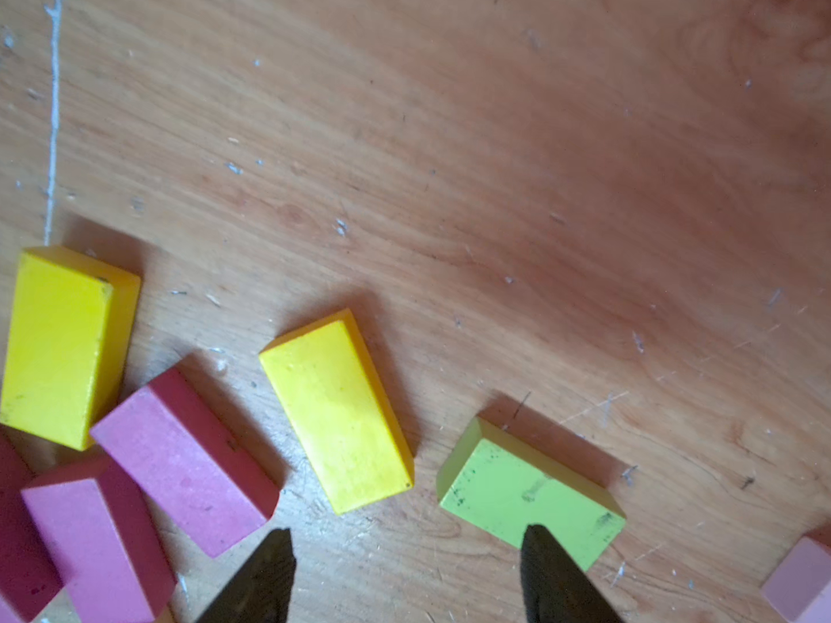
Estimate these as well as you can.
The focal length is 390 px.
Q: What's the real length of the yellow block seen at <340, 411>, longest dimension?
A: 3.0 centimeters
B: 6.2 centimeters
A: B
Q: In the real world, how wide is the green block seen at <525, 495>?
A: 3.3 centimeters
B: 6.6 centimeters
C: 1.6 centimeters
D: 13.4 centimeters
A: A
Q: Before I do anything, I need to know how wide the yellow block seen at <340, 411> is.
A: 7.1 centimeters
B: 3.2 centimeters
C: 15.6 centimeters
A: B
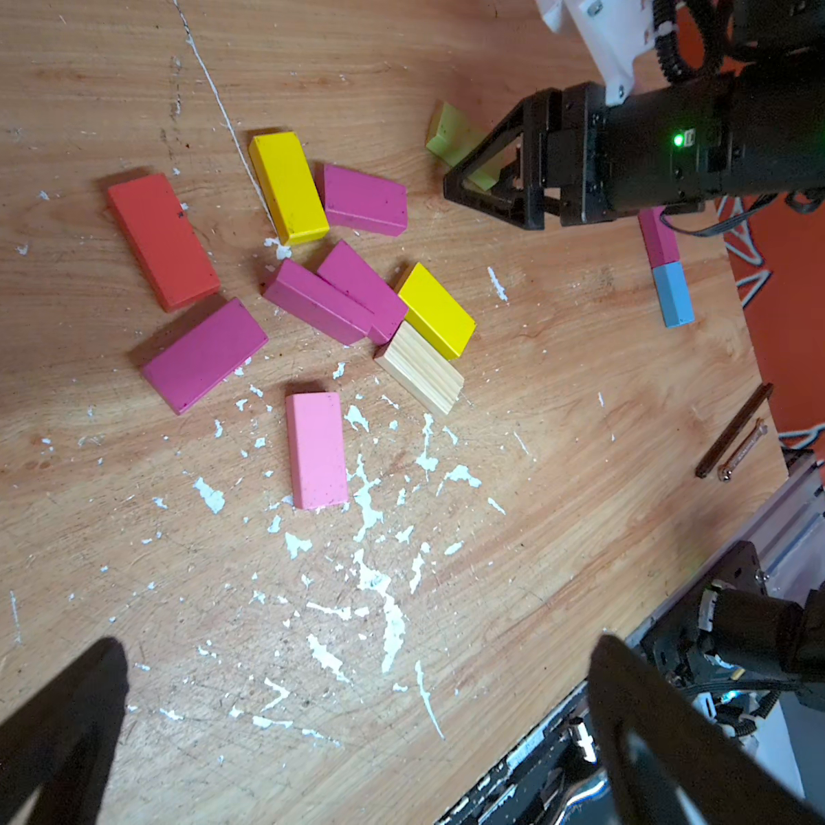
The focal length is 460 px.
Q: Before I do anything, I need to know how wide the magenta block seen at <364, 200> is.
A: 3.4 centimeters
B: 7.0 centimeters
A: A
